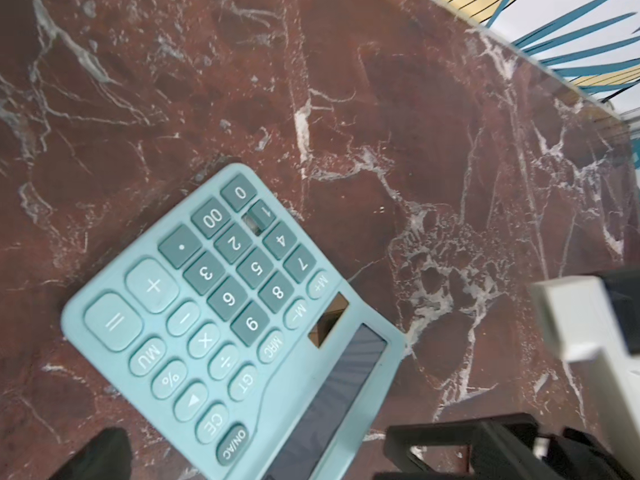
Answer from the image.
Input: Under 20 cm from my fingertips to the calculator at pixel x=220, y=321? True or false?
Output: true
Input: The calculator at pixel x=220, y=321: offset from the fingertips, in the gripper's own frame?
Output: 4.1 cm to the left / 4.1 cm down / 9.2 cm forward
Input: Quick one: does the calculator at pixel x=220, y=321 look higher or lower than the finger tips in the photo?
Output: higher
